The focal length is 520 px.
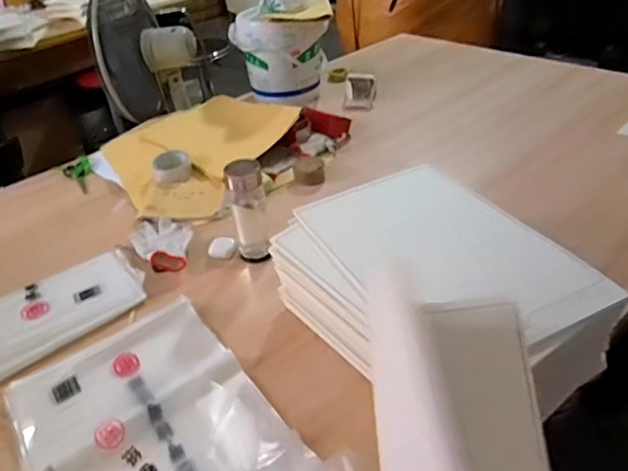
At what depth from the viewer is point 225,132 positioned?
4.214 ft

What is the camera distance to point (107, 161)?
131.3cm

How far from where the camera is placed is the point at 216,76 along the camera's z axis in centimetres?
275.4

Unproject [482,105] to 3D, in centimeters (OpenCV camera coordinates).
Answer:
(53.8, -41.8, 169.4)

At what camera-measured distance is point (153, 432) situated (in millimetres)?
706

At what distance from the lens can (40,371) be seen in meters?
0.79

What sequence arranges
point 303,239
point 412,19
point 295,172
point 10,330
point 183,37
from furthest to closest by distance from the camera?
1. point 412,19
2. point 183,37
3. point 295,172
4. point 10,330
5. point 303,239

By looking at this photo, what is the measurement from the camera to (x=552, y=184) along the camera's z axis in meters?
1.51

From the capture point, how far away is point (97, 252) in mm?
1083

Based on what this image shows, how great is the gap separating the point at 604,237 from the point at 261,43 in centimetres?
102.5

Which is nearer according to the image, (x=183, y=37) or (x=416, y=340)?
(x=416, y=340)

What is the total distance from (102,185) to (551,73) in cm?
127.1

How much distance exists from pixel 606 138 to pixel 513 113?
1.208ft

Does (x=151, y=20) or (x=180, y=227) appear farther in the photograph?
(x=151, y=20)

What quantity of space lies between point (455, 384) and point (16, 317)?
29.09 inches

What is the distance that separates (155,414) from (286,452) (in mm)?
208

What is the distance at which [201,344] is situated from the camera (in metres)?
0.82

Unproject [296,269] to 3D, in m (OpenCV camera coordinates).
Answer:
(-0.026, 0.048, 0.767)

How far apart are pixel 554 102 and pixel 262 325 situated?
45.79 inches

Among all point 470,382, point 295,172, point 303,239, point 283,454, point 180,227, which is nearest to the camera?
point 470,382

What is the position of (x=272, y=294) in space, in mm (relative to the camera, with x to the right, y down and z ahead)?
(-73, 99, 908)

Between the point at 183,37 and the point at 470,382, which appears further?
the point at 183,37

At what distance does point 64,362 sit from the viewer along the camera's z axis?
802 millimetres
